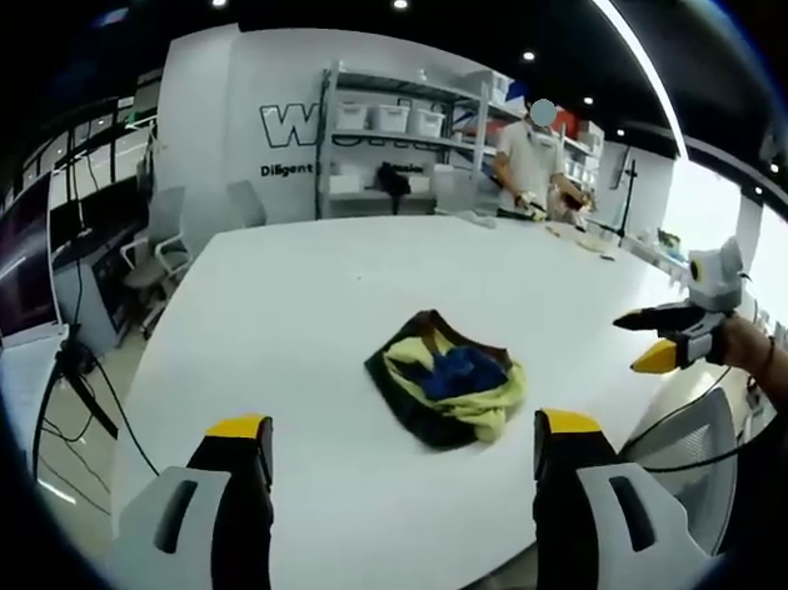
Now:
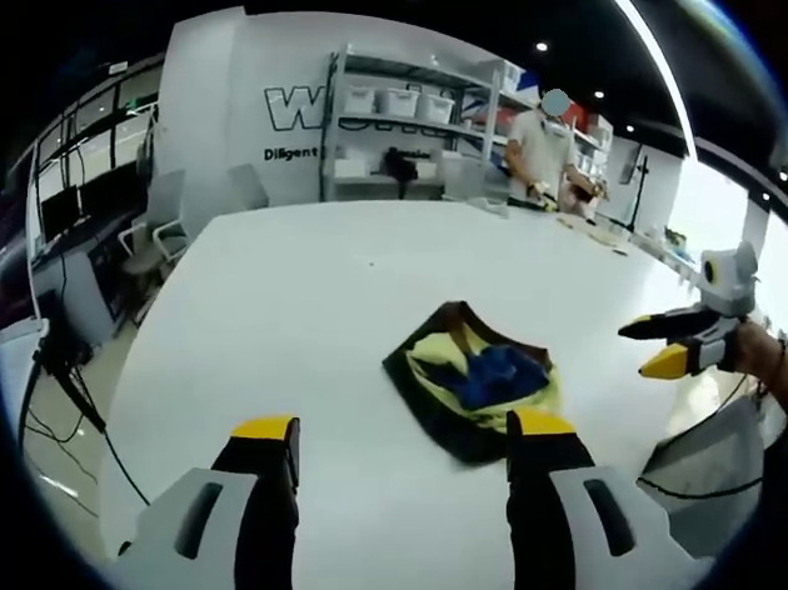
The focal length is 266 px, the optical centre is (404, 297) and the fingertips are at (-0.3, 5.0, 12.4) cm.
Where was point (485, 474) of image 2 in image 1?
[452, 458]
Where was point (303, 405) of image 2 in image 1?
[290, 403]
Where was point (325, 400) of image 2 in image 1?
[311, 398]
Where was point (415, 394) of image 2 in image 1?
[390, 389]
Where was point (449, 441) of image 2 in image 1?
[417, 429]
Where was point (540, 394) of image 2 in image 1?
[502, 388]
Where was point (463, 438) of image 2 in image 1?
[428, 425]
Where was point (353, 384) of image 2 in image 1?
[336, 384]
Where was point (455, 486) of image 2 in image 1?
[424, 468]
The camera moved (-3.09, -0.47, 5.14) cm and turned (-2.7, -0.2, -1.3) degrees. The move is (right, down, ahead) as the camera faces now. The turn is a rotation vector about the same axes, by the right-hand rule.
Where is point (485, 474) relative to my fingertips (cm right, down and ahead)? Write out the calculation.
In image 1: (452, 458)
Lens distortion: too large to triangulate
Estimated depth ≈ 20.6 cm
Right of the camera ≈ 7.9 cm
Down from the camera ≈ 17.1 cm
Offset = (right, down, depth) - fingertips = (7.9, 17.1, 20.6) - (-0.3, 5.0, 12.4) = (8.2, 12.1, 8.2) cm
Between the fingers? no
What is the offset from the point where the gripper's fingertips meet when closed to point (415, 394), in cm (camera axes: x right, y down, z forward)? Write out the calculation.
In image 1: (390, 389)
Lens distortion: small
Without the rotation = (390, 389) rotated by (2.7, 0.2, 1.3) degrees = (389, 375)
Parallax in x = 389 - 415 = -26 px
Pixels from centre = 389 - 404 = -15 px
Depth = (focal length * move right - pixels from centre * move ahead) / parallax = (266 * (-3.09) - (-15) * 5.14) / (-26) = (-821.94 - (-77.1)) / (-26) = -744.84 / (-26) = 28.6 cm
Right of the camera ≈ 1.3 cm
Down from the camera ≈ 11.1 cm
Offset = (right, down, depth) - fingertips = (1.3, 11.1, 28.6) - (-0.3, 5.0, 12.4) = (1.6, 6.1, 16.2) cm
Between the fingers? no
